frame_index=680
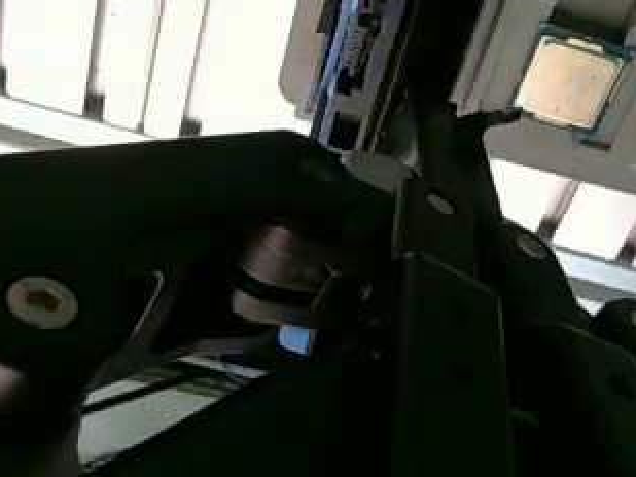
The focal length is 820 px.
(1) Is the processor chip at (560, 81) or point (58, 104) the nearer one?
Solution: processor chip at (560, 81)
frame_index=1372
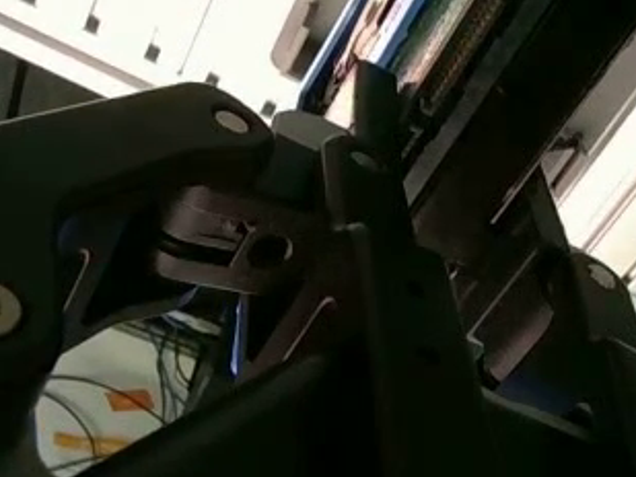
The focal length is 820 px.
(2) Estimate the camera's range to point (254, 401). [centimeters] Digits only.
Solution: 8.0
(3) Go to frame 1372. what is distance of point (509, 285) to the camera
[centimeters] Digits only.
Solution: 13.3
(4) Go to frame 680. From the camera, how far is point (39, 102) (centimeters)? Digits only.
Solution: 33.7
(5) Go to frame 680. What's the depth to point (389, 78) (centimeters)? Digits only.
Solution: 15.3
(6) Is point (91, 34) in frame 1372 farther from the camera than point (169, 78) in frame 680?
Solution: yes
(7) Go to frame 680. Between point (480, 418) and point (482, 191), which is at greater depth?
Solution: point (482, 191)
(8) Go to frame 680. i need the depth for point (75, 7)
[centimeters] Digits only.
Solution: 31.2
